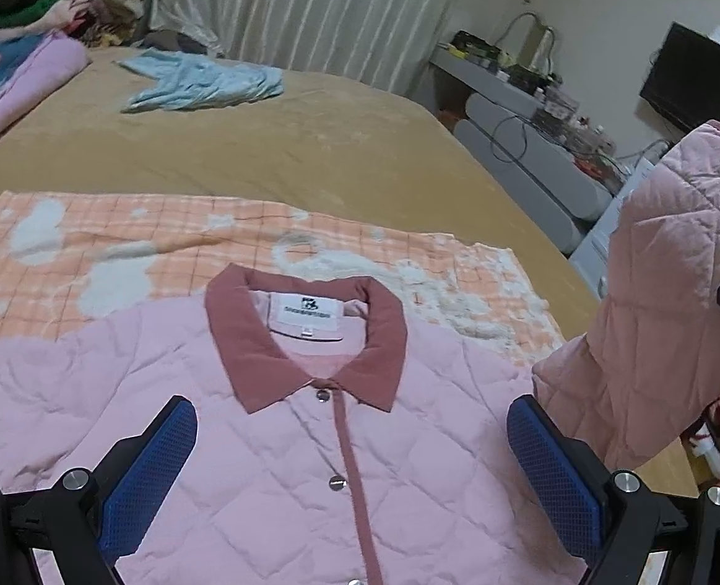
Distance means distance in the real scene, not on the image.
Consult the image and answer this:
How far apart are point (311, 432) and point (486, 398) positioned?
0.722 feet

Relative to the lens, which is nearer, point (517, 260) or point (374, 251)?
point (374, 251)

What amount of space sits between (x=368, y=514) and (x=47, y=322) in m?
0.400

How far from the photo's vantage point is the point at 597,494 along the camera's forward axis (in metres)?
0.061

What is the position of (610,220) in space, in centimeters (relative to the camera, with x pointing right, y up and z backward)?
(104.6, 30.0, -132.2)

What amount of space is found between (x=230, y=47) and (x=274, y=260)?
2.259m

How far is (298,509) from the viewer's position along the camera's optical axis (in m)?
0.283

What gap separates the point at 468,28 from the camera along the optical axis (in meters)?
2.319

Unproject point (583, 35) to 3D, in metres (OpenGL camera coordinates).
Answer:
(1.382, 1.573, -1.639)

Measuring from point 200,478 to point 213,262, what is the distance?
295 millimetres

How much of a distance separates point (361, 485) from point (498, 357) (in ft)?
0.888

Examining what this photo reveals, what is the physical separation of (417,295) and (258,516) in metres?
0.390

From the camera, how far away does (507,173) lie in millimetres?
1787

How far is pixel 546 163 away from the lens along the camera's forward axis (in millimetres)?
1584

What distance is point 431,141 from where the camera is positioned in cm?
117.6

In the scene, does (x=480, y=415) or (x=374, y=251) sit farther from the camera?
(x=374, y=251)

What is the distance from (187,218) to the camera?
52.0 cm

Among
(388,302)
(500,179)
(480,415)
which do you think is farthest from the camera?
(500,179)

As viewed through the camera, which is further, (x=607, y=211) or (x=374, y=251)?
(x=607, y=211)

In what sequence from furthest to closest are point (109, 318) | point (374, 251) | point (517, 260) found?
point (517, 260), point (374, 251), point (109, 318)

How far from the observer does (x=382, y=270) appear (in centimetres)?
57.9

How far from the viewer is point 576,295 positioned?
769 mm

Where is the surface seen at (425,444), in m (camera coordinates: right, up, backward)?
(0.069, -0.158, -0.372)
